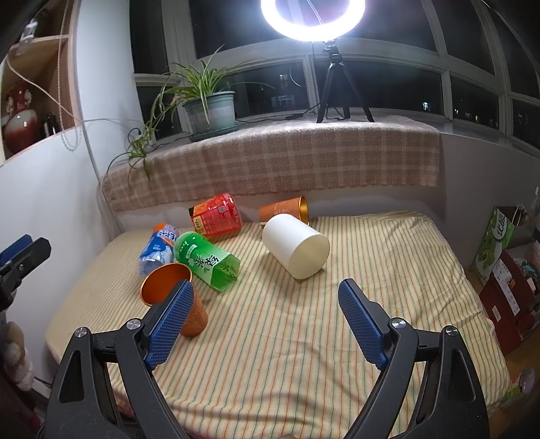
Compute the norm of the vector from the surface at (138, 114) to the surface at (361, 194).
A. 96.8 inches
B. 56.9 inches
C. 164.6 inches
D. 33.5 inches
D
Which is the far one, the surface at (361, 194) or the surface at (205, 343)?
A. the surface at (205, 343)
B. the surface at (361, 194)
B
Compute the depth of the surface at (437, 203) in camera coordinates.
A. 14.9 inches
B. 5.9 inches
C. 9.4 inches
A
